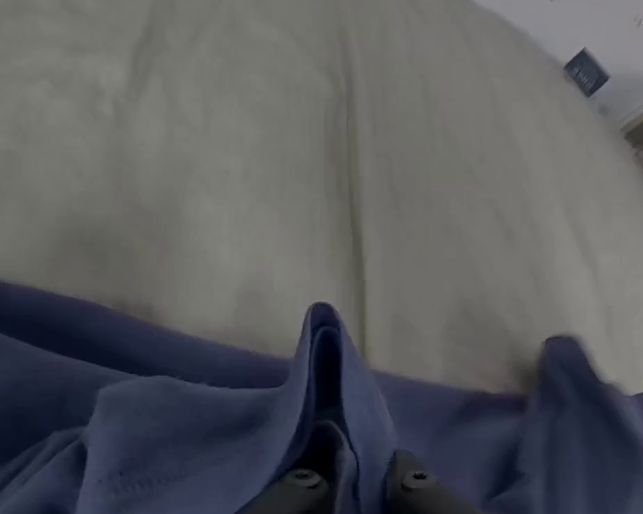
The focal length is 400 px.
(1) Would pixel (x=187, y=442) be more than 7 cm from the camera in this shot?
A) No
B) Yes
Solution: B)
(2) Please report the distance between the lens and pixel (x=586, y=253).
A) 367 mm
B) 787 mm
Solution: A)
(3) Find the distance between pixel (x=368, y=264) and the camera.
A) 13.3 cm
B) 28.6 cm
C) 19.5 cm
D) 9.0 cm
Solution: C)
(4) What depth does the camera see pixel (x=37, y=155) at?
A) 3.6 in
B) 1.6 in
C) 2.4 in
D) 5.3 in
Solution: D)
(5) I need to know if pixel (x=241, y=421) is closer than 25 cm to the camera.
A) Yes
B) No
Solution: A)
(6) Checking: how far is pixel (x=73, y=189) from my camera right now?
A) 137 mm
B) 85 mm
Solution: A)
